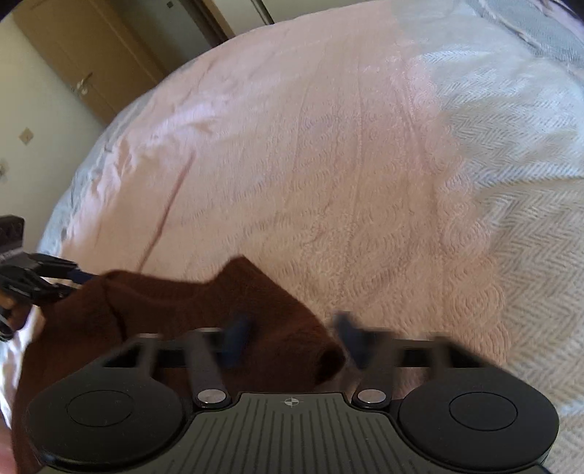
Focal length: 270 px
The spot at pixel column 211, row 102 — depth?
19.4 in
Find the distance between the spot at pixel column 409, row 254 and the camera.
6.7 in
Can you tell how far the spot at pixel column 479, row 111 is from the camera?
7.7 in
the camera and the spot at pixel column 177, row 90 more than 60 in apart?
no
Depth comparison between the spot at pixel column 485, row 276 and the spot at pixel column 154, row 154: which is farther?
the spot at pixel column 154, row 154
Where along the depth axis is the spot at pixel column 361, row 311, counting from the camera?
6.5 in
